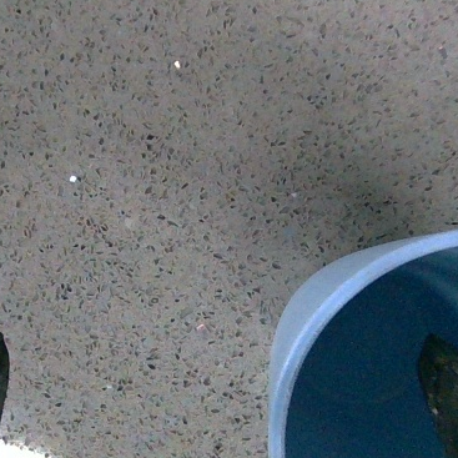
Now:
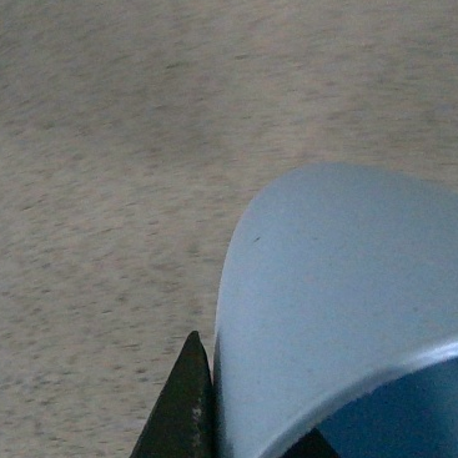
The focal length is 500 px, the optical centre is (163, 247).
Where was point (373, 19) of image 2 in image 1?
out of view
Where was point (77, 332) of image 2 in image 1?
hidden
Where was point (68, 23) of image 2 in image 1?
out of view
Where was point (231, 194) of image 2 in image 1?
out of view
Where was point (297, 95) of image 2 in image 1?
out of view
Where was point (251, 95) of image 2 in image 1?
out of view
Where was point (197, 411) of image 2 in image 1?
on the gripper
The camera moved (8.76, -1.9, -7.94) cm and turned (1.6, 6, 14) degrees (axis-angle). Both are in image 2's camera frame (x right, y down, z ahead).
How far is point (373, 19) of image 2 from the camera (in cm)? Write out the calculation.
Match in image 1: out of view, so can't triangulate
Depth ≈ 28.1 cm
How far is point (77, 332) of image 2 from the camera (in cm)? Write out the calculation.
Match in image 1: hidden, so can't triangulate
Depth ≈ 27.4 cm
